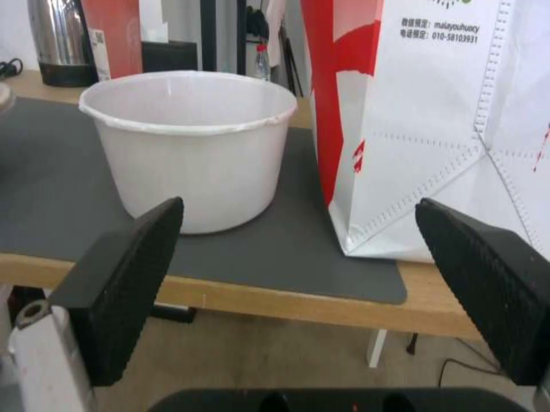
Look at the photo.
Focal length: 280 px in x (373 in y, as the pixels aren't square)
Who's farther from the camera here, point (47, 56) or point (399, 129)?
point (47, 56)
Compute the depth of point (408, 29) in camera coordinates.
25.0 cm
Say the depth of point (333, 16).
28.1 cm
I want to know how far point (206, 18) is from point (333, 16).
75.2 cm
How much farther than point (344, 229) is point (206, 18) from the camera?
58.5 cm
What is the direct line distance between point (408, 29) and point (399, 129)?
6.8 cm
